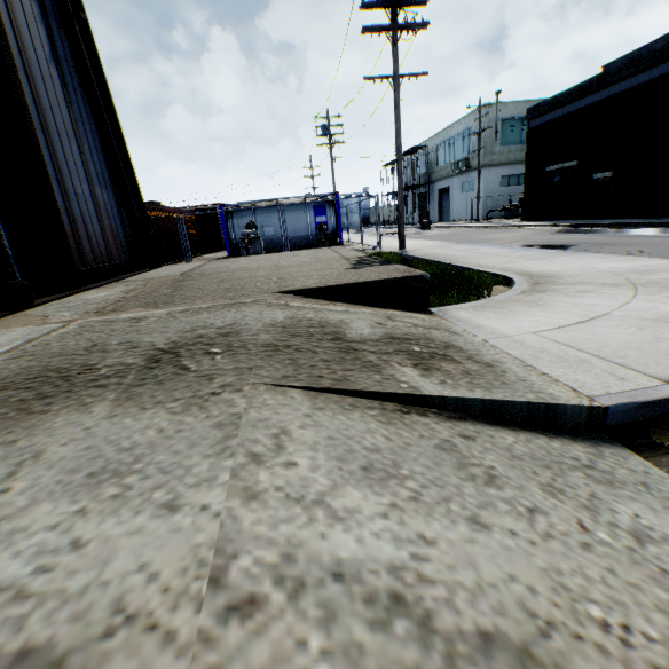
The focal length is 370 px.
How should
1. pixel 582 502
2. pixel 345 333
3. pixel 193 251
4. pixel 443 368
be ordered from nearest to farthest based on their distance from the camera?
pixel 582 502 → pixel 443 368 → pixel 345 333 → pixel 193 251

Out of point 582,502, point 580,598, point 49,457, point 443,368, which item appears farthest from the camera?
point 443,368

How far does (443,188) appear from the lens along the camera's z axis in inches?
1753

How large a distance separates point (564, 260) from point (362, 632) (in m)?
9.10

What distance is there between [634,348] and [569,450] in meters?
1.79

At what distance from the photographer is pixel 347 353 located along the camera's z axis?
274 centimetres

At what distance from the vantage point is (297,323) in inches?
135

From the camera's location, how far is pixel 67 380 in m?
2.31

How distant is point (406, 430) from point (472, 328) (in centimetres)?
267

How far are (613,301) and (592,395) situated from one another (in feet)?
9.42

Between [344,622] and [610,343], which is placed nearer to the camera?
[344,622]

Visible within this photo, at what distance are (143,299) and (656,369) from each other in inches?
232

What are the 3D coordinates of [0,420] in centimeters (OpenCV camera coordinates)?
(-171, 44, 183)

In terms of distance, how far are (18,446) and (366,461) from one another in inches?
59.6

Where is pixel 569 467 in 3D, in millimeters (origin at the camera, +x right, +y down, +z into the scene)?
(1178, 670, 1861)

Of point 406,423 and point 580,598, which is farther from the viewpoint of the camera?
point 406,423

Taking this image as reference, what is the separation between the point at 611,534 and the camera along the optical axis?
1405 millimetres

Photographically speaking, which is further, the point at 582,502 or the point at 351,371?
the point at 351,371

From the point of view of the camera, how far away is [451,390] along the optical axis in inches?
90.5

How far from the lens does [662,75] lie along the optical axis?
1505 cm

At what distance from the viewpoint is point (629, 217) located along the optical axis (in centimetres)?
1870

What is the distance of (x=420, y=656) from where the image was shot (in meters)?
0.81

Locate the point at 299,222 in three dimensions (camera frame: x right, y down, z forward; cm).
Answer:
(-207, -653, 2148)
